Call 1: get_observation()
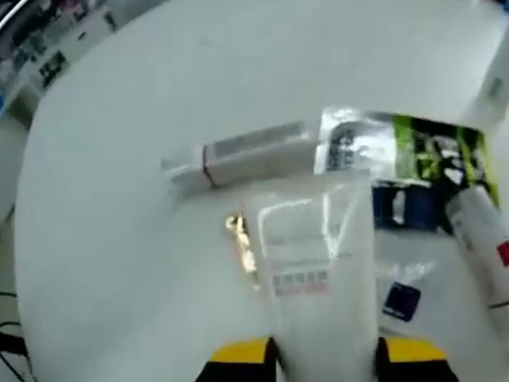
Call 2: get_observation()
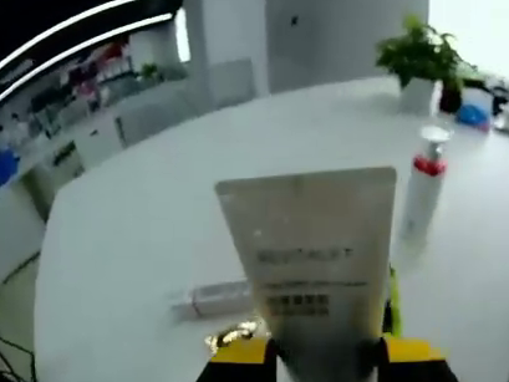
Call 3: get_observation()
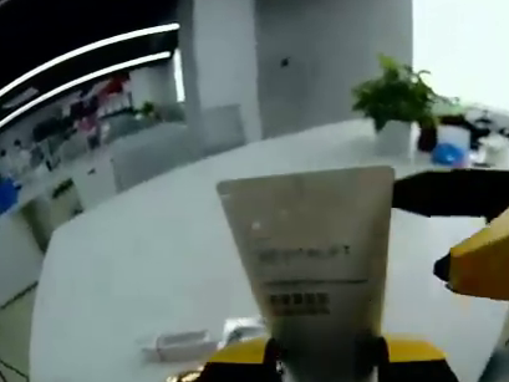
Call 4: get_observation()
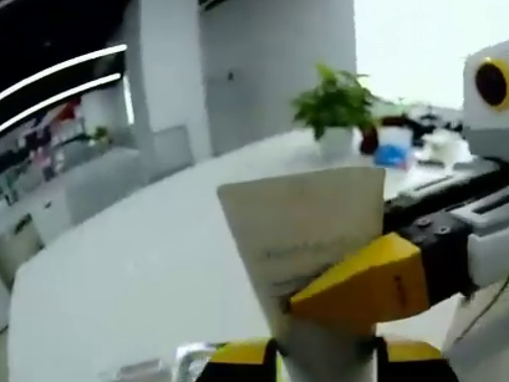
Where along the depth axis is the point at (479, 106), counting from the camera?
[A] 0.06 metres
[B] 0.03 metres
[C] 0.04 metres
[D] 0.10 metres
[D] 0.10 metres
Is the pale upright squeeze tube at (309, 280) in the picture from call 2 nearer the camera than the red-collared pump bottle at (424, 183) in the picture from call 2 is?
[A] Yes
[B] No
[A] Yes
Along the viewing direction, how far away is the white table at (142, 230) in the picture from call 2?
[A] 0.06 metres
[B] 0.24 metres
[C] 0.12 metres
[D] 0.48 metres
[D] 0.48 metres
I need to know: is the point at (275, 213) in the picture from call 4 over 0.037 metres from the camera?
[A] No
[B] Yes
[B] Yes
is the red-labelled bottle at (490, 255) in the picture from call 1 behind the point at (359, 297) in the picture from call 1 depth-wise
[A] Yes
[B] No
[A] Yes
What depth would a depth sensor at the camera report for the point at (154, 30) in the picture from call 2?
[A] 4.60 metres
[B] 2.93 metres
[A] 4.60 metres
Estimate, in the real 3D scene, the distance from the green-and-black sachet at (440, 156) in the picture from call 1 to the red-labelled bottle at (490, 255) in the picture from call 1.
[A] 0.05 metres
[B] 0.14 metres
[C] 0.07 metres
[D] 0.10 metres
[D] 0.10 metres
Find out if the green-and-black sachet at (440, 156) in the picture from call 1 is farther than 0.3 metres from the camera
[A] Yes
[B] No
[B] No
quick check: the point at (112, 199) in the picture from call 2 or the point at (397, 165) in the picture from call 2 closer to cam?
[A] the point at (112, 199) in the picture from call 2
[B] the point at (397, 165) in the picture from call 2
[B] the point at (397, 165) in the picture from call 2
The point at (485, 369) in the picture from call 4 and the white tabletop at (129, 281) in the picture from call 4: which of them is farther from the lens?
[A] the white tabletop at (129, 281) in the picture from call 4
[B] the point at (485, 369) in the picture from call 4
[A] the white tabletop at (129, 281) in the picture from call 4
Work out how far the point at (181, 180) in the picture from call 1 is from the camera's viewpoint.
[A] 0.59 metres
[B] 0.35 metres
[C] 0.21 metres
[C] 0.21 metres
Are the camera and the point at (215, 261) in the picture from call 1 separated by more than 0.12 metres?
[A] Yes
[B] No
[A] Yes
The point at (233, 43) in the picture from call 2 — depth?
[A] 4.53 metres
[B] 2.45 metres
[B] 2.45 metres
